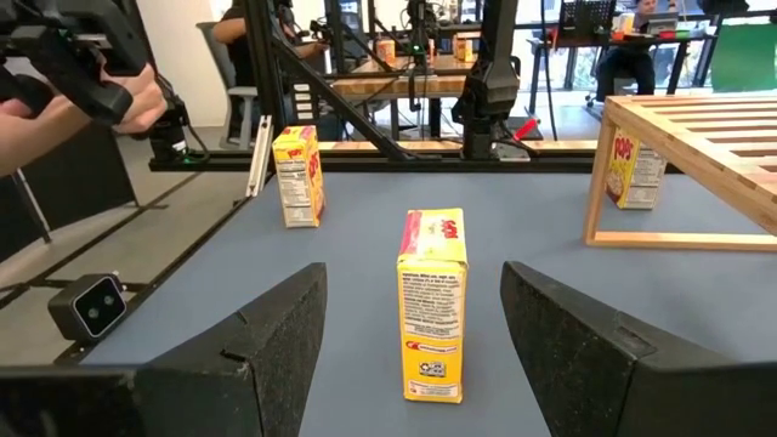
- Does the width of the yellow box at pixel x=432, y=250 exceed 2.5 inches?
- No.
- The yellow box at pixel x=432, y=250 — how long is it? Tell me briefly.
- I'd put the yellow box at pixel x=432, y=250 at 5.5 inches.
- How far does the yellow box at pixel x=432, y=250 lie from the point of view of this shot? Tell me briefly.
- That's 9.6 inches.
